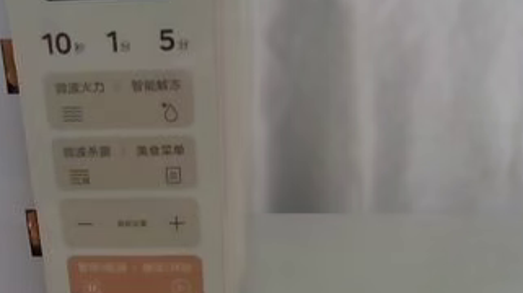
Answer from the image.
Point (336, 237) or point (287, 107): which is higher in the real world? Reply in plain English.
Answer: The one that's higher is point (287, 107).
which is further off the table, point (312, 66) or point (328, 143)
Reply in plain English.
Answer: The one that's higher is point (312, 66).
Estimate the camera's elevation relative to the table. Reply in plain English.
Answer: The camera is 23.0 centimetres above the table.
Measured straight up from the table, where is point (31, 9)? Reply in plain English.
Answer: Measured up from the table, point (31, 9) is at 20.4 centimetres.
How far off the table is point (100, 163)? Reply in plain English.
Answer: Measured up from the table, point (100, 163) is at 14.2 centimetres.
